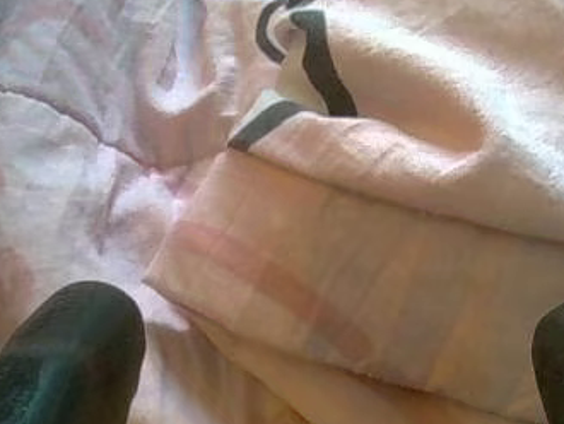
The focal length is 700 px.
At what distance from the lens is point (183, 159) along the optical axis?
0.245m

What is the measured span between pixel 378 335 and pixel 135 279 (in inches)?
3.10

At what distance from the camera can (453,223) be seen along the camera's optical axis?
0.515 ft

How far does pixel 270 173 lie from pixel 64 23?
0.117 m

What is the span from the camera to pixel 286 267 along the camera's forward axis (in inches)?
7.05

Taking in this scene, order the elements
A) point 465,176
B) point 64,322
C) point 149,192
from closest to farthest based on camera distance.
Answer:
point 64,322 → point 465,176 → point 149,192

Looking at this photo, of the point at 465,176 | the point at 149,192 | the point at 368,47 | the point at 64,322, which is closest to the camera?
the point at 64,322

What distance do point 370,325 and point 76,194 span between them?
10.5cm

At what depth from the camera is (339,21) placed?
0.186 m

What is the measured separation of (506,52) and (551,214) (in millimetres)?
43

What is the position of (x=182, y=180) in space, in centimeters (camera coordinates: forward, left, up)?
(24.4, 3.6, 1.0)

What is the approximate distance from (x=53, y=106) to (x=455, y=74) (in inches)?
5.41

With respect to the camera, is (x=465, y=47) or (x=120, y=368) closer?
(x=120, y=368)

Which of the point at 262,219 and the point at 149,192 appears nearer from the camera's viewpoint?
the point at 262,219

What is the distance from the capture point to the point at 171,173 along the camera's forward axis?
24.3cm

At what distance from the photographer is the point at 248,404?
0.192 m

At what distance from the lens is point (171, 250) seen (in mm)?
206

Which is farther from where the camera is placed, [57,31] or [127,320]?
[57,31]

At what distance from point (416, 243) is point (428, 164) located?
1.9 cm

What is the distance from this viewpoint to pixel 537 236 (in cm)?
15.1

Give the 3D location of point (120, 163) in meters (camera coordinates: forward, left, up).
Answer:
(0.236, 0.055, 0.016)

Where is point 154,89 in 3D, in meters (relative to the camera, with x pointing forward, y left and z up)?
(0.256, 0.047, 0.044)

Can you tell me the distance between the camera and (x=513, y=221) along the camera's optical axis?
0.151m
